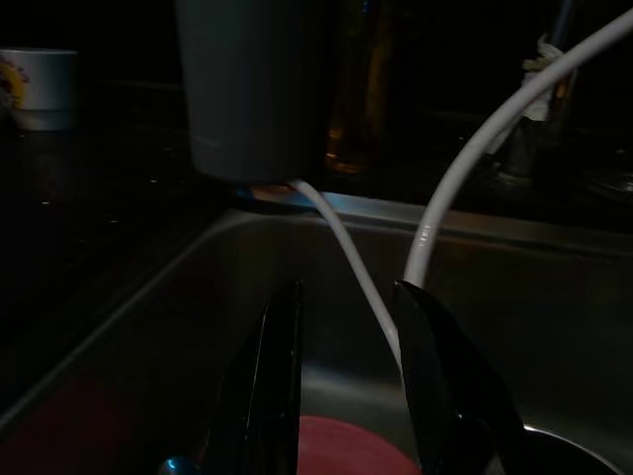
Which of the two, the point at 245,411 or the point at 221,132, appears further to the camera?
the point at 221,132

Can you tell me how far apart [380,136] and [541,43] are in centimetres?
15.7

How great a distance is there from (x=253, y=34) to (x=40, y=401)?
0.262 meters

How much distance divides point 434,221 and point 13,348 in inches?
8.50

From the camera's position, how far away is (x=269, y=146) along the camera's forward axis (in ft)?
1.096

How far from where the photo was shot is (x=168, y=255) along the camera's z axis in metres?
0.284

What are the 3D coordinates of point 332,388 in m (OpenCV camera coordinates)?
(0.016, 0.151, 0.400)

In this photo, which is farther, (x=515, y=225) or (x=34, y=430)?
(x=515, y=225)

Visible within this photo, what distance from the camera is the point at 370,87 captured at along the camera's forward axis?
358 mm

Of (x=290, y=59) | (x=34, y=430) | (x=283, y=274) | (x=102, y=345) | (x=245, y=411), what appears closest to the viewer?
(x=245, y=411)

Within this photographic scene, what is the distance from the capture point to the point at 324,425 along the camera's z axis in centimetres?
28.6

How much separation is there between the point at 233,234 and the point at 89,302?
0.491 ft

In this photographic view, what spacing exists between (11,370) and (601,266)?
41.1 centimetres

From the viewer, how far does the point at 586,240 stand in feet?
1.135

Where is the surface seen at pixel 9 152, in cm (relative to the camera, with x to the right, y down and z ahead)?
(-29.0, -8.1, 37.2)

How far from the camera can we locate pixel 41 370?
18.3cm

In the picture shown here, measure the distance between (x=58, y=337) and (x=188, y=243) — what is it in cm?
12.6

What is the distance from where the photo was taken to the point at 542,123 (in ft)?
1.078

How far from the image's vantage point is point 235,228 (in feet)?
1.156

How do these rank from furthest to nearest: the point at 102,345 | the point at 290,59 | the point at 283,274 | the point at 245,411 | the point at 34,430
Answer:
the point at 283,274, the point at 290,59, the point at 102,345, the point at 34,430, the point at 245,411

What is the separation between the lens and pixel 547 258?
344 millimetres

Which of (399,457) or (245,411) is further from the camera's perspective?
(399,457)

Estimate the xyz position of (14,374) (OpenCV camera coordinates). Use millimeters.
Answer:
(-131, 59, 172)
